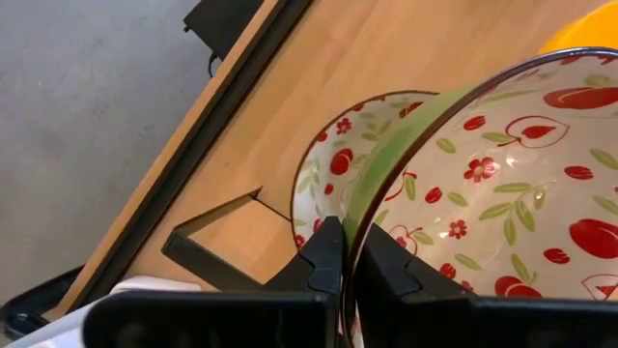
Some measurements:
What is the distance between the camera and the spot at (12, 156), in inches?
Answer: Roughly 42.6 in
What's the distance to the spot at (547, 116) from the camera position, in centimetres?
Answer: Roughly 11.7 cm
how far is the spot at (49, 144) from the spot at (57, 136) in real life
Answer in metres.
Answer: Roughly 0.039 m
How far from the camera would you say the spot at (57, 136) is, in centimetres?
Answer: Roughly 107.7 cm
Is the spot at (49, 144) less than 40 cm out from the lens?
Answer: No
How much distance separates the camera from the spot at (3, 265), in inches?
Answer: Roughly 43.0 in
